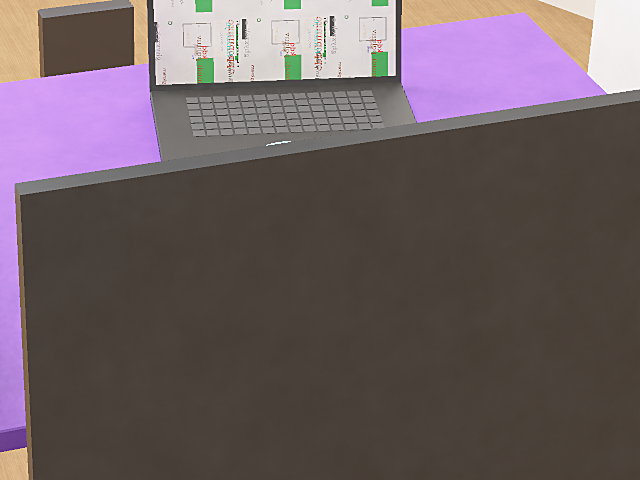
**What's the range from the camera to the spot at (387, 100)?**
2.93 m.

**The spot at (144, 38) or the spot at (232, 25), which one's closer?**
The spot at (232, 25).

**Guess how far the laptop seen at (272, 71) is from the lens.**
2.95 m.

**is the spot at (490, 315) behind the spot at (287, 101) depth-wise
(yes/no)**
No.

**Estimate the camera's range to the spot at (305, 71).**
2.96 m.

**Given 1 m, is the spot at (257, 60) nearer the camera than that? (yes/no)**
No.

